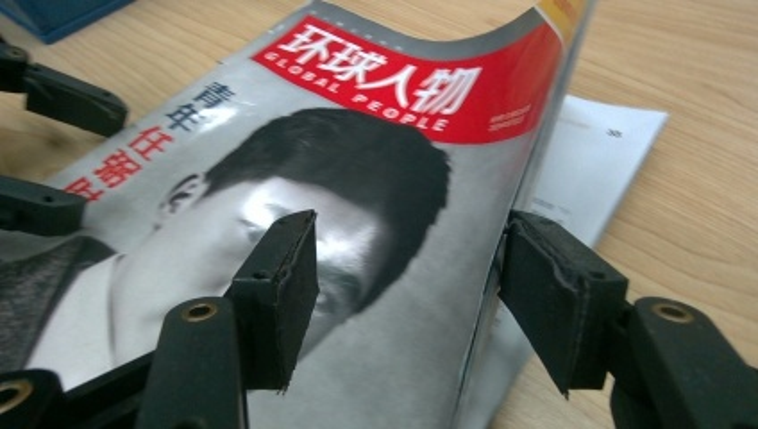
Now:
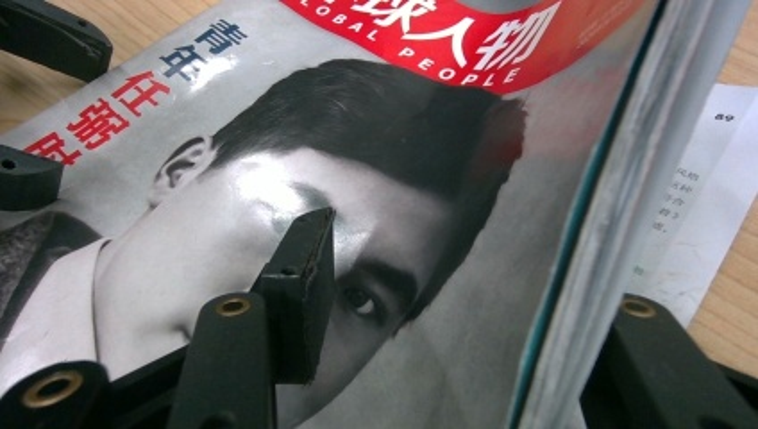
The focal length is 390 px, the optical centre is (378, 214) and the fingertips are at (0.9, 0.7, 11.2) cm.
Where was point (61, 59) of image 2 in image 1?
[89, 122]
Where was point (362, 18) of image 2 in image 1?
[326, 75]
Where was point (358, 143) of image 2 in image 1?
[317, 171]
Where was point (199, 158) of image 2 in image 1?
[194, 190]
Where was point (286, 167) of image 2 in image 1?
[261, 192]
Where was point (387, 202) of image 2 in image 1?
[338, 217]
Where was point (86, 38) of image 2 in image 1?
[109, 105]
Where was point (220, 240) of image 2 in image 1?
[207, 250]
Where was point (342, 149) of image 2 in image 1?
[304, 176]
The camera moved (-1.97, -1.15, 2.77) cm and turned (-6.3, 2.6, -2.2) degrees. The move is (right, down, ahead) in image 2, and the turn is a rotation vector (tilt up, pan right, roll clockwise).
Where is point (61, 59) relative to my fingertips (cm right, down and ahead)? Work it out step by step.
Same point in image 1: (89, 122)
Lens distortion: small
Corrected for the turn = (89, 122) rotated by (6.3, -2.6, 2.2) degrees = (54, 59)
Shift in x = 54 - 61 = -7 px, too small to triangulate
Estimated depth ~ 15.0 cm
Right of the camera = (x - centre x) * depth / focal length = (61 - 378) * 15.0 / 390 = -12.2 cm
Down from the camera = (y - centre y) * depth / focal length = (59 - 214) * 15.0 / 390 = -6.0 cm
From the fingertips = (right, down, depth) - fingertips = (-12.2, -6.0, 15.0) - (0.9, 0.7, 11.2) = (-13.1, -6.7, 3.8) cm
Between the fingers? no
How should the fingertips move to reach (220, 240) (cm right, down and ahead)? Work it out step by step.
Same point in image 1: (207, 250)
Lens distortion: small
Corrected for the turn = (207, 250) rotated by (6.3, -2.6, 2.2) degrees = (186, 200)
Shift in y = 200 - 240 = -40 px
Pixels from centre = 200 - 214 = -14 px
Depth = (focal length * move down - pixels from centre * move ahead) / shift = (390 * (-1.15) - (-14) * 2.77) / (-40) = (-448.5 - (-38.78)) / (-40) = -409.72 / (-40) = 10.2 cm
Right of the camera = (x - centre x) * depth / focal length = (220 - 378) * 10.2 / 390 = -4.1 cm
Down from the camera = (y - centre y) * depth / focal length = (240 - 214) * 10.2 / 390 = 0.7 cm
From the fingertips = (right, down, depth) - fingertips = (-4.1, 0.7, 10.2) - (0.9, 0.7, 11.2) = (-5.0, 0.0, -1.0) cm
Between the fingers? no
